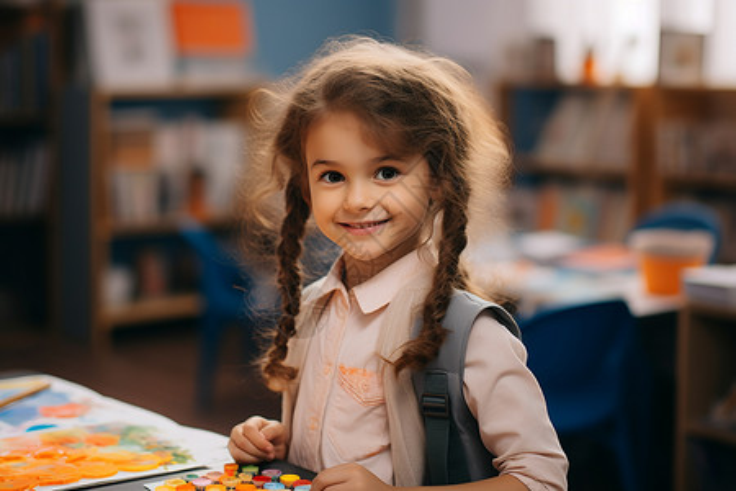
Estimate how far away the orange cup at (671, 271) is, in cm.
314.3
